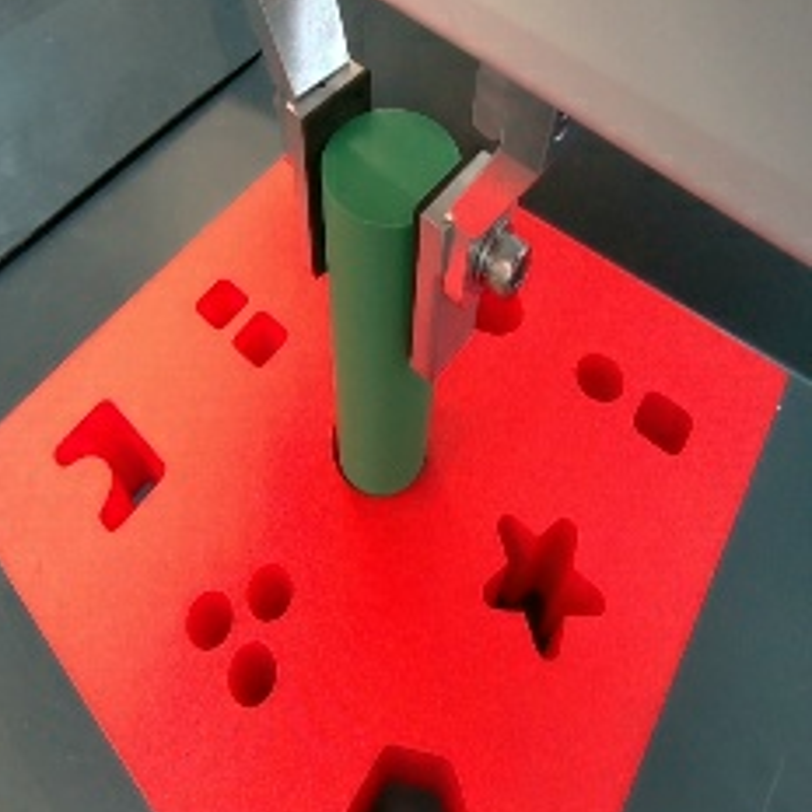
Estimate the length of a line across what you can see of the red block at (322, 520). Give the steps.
Real size ~ 24.1 cm
Endpoints: (22, 404), (678, 659)
Apparent size = sqrt((678 - 22)**2 + (659 - 404)**2) = 704 px
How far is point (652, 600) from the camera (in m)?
0.169
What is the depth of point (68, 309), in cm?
29.7
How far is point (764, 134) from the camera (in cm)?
6.0
